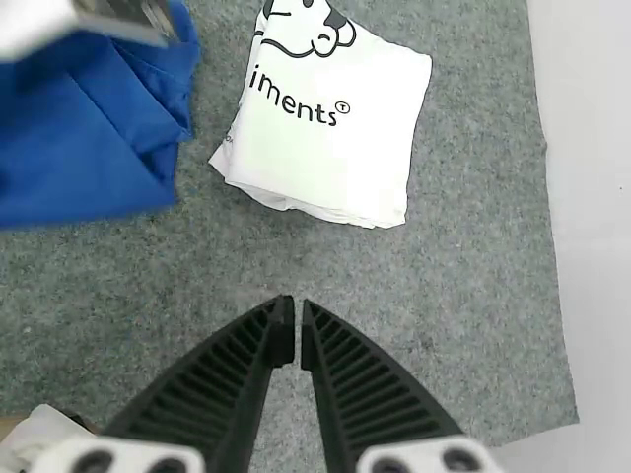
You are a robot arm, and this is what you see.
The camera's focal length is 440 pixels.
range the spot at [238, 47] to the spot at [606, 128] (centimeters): 36.4
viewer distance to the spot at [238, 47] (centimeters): 31.9
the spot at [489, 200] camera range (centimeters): 44.3
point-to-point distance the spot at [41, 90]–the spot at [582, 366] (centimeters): 52.4
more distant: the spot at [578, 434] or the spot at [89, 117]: spot at [578, 434]
